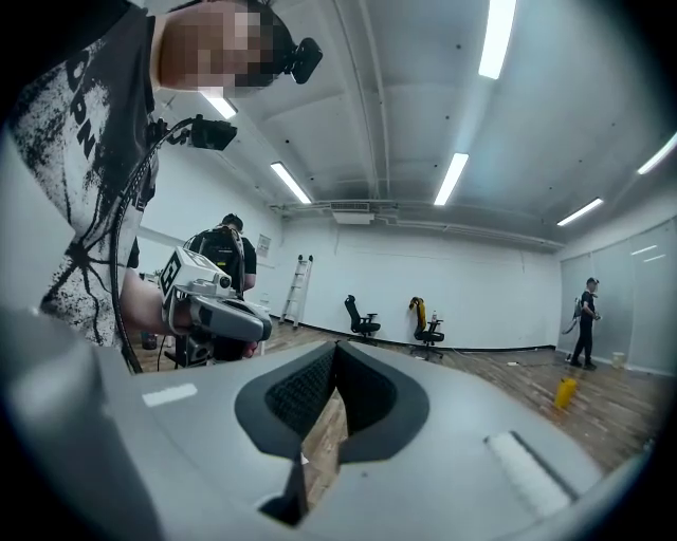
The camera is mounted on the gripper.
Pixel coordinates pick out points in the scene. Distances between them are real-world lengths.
<question>Find the distance between the spot at pixel (x=370, y=398) and the spot at pixel (x=417, y=130).</question>
<answer>around 3.00 m</answer>
<question>I'm trying to figure out if the spot at pixel (x=468, y=281) or the spot at pixel (x=344, y=147) is closer to the camera. Which?</question>
<answer>the spot at pixel (x=344, y=147)</answer>
<question>Is distance camera to the spot at pixel (x=387, y=137) smaller than 4 m?</question>
<answer>yes</answer>
